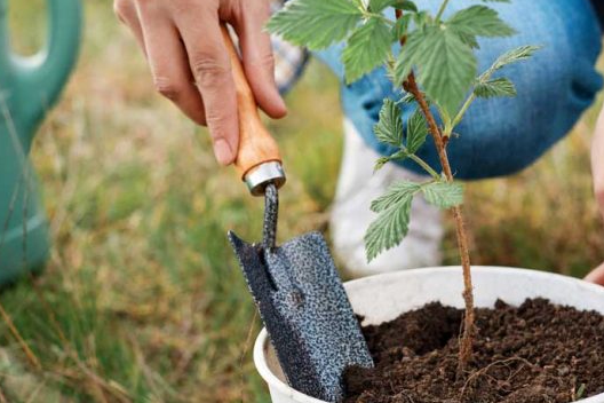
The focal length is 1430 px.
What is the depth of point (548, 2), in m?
1.030
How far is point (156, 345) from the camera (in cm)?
115.0
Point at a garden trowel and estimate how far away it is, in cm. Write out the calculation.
Pixel: (292, 270)
Endpoints: (223, 30), (333, 401)
Apparent size = sqrt((333 - 223)^2 + (401 - 30)^2) = 387 px
Actual size: about 22.3 cm
Depth = focal length * actual size / apparent size = 1430 * 22.3 / 387 = 82.4 cm
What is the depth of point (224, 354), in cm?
113.8
